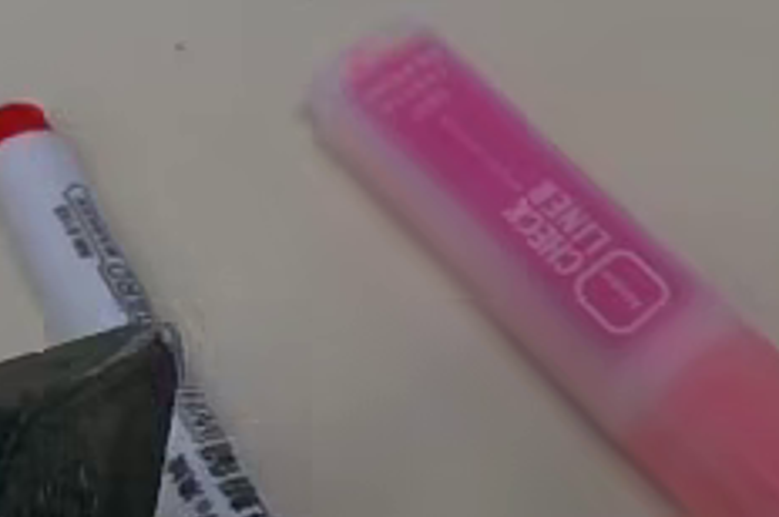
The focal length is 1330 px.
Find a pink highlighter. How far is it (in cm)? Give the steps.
Location: (777, 478)
Edges: (544, 368), (658, 246)
Apparent size = √((658 - 544)² + (368 - 246)²) = 167 px
Physical size ≈ 2.4 cm
Depth = focal length × physical size / apparent size = 1330 × 2.4 / 167 = 19.1 cm
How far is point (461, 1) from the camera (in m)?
0.234
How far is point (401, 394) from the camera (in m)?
0.196
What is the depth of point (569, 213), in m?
0.197
